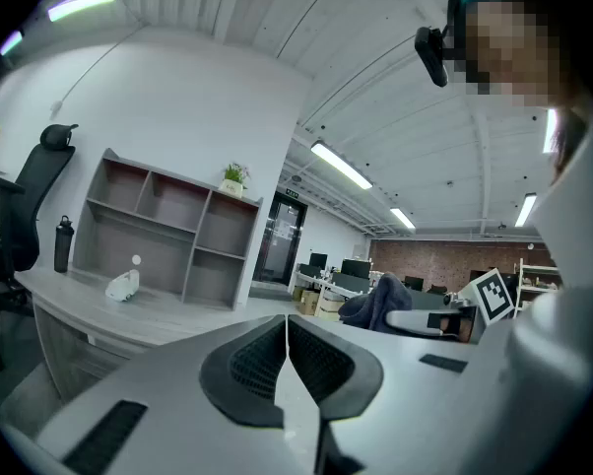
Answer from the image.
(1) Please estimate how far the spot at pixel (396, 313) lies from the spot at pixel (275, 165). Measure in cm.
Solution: Approximately 98.0 cm
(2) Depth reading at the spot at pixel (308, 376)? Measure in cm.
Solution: Approximately 7.6 cm
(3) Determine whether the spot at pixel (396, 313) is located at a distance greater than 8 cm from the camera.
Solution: Yes
